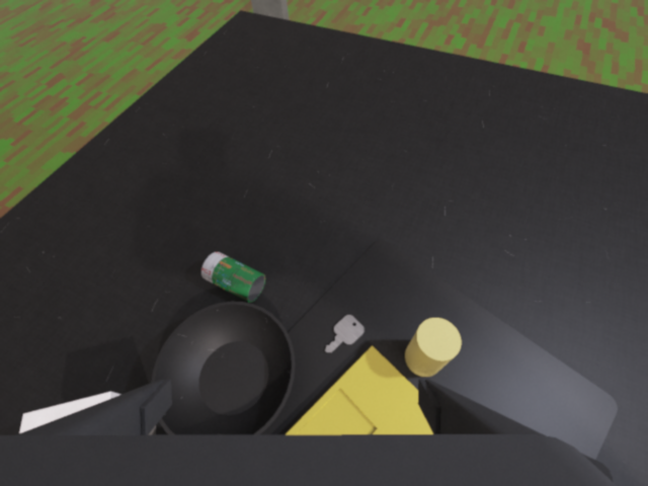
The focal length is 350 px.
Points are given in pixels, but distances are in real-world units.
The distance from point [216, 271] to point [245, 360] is 96 millimeters.
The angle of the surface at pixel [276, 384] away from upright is 44°.
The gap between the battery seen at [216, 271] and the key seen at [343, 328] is 91 millimeters.
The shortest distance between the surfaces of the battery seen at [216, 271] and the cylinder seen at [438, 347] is 164 millimeters.
